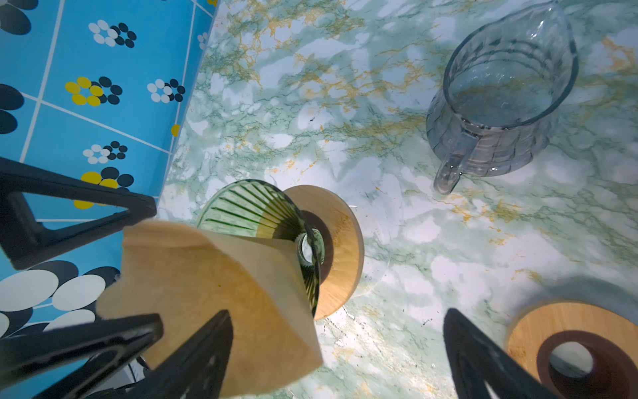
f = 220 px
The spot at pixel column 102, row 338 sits 86 millimeters from the camera.
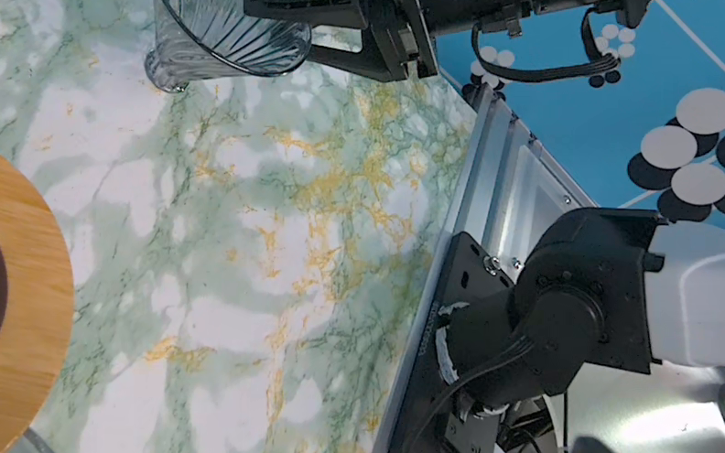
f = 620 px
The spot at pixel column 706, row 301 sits 337 millimeters from the camera.
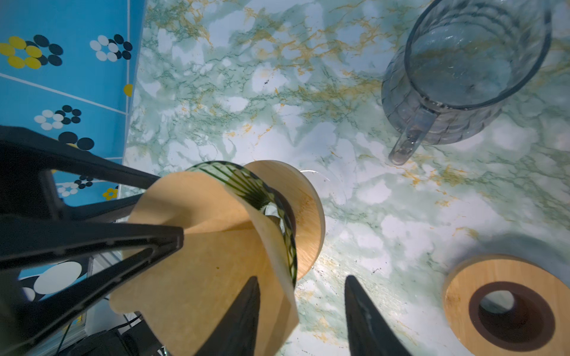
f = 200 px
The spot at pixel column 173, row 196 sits 117 millimeters from the camera.
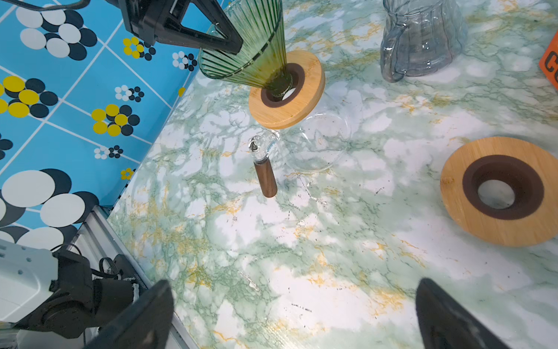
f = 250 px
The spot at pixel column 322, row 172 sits 359 millimeters from the camera.
